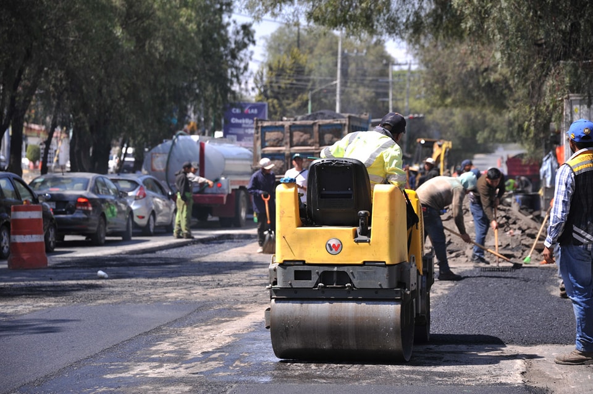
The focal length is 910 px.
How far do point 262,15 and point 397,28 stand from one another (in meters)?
2.63

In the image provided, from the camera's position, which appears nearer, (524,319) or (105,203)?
(524,319)

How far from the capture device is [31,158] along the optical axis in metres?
60.3

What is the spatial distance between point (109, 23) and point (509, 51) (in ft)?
39.6

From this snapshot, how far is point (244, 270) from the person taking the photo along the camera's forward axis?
14.5 metres

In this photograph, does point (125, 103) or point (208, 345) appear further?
point (125, 103)

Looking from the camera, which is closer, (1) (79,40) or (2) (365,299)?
(2) (365,299)

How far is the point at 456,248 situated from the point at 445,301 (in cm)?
727

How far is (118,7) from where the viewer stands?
24.9 metres

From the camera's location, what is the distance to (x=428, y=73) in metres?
38.4

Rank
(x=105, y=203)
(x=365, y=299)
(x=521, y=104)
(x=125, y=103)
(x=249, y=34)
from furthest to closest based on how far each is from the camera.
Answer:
(x=249, y=34) > (x=125, y=103) > (x=105, y=203) > (x=521, y=104) > (x=365, y=299)

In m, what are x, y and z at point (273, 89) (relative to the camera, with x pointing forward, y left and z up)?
(72.00, 1.79, 8.56)

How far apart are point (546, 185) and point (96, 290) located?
784 inches

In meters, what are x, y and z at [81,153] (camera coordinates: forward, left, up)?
(29.81, 7.07, 1.43)

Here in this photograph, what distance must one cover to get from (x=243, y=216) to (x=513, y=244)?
1234cm

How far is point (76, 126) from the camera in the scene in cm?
2836

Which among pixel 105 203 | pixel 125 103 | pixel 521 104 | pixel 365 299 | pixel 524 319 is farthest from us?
pixel 125 103

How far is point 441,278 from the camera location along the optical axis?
13047 millimetres

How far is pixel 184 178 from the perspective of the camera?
21562 mm

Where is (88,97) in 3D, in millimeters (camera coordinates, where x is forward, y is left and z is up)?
(24422, 5596, 2686)

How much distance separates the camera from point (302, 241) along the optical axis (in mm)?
6684

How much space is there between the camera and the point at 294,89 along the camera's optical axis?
241 feet

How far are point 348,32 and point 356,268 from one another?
37.5 ft
